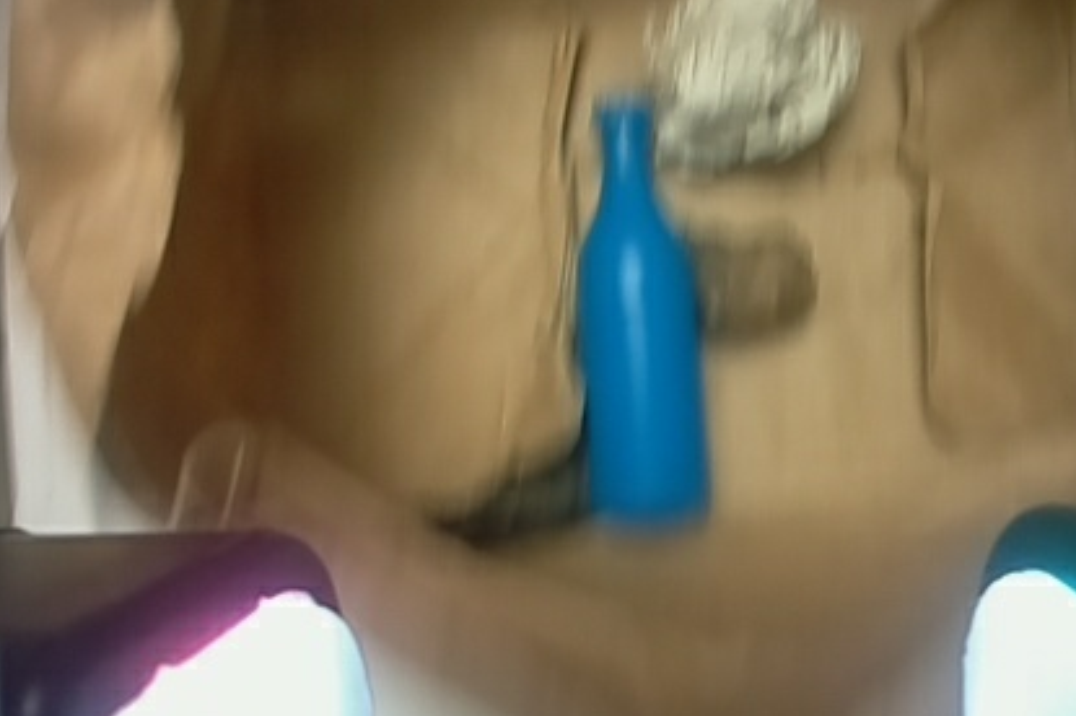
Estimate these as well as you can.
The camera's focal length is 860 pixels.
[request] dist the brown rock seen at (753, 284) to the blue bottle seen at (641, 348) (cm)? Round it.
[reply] 3 cm or so.
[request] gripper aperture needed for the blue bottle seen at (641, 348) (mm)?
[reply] 31 mm or so.
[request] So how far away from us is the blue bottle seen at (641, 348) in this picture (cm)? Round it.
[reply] Somewhere near 22 cm.
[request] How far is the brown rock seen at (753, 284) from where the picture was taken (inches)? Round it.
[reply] Close to 9 in.
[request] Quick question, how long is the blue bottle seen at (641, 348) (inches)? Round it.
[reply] About 4 in, I think.
